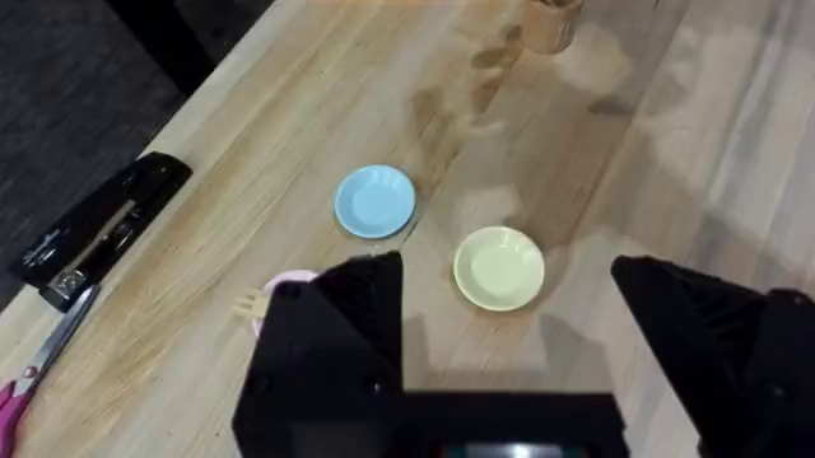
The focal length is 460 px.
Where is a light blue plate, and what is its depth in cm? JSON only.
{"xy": [375, 199], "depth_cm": 46.1}
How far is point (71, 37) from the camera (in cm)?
187.9
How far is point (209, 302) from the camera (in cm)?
44.1
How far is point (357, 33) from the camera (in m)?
0.557
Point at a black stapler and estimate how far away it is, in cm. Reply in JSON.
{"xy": [80, 247], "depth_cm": 43.2}
